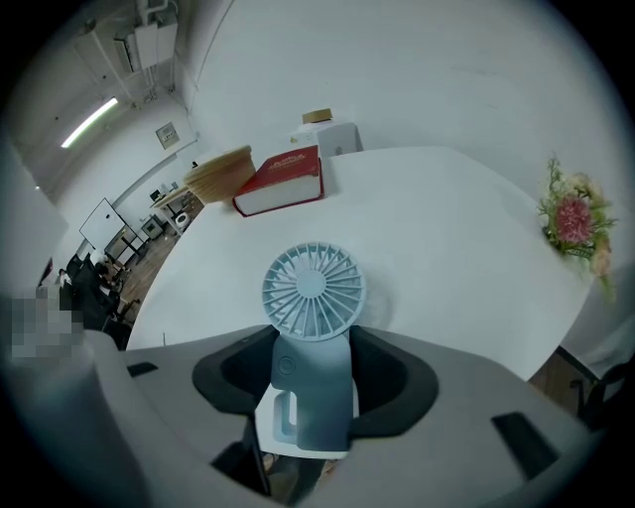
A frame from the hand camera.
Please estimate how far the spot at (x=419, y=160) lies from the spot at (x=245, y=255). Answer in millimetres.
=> about 499 millimetres
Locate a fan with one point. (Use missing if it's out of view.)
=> (x=314, y=291)
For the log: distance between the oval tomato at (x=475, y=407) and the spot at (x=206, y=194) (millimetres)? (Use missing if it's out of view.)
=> missing
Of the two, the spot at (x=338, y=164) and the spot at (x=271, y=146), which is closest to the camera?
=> the spot at (x=338, y=164)
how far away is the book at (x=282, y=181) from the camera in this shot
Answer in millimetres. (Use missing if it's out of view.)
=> about 253 millimetres
